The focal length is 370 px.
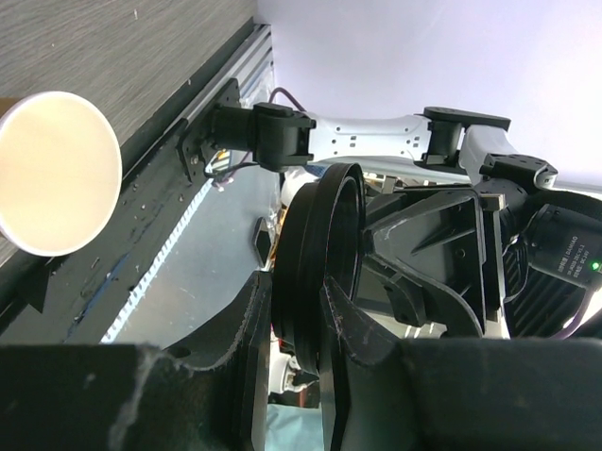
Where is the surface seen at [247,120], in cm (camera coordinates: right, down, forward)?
(-7.6, -14.8, 52.3)

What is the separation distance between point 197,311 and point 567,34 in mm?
800

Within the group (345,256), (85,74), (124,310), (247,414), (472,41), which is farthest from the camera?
(472,41)

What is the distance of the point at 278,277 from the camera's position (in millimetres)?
128

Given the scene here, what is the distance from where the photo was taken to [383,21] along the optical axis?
69.2 cm

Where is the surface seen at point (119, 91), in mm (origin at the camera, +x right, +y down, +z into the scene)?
(-176, -130, 359)

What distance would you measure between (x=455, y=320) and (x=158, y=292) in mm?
380

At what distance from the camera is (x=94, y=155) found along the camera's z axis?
222mm

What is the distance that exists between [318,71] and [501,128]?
1.327 ft

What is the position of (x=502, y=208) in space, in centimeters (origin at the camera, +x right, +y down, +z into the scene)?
(12.2, -1.1, 22.3)

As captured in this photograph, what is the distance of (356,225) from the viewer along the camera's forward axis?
0.646 ft

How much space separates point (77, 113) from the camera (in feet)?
0.671

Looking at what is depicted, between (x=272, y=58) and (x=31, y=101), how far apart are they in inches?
27.01

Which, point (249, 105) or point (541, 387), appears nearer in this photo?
point (541, 387)

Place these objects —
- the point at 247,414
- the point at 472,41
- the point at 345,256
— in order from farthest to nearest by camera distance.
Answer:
the point at 472,41
the point at 345,256
the point at 247,414

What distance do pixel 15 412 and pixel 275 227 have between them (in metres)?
0.975

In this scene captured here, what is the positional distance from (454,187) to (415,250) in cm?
5.3

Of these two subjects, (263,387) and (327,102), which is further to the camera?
(327,102)

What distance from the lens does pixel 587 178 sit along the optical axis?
2.736 feet

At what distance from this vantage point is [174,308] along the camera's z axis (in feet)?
1.765

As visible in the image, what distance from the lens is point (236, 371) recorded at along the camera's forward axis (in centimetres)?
4.6

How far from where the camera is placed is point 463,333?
0.241m
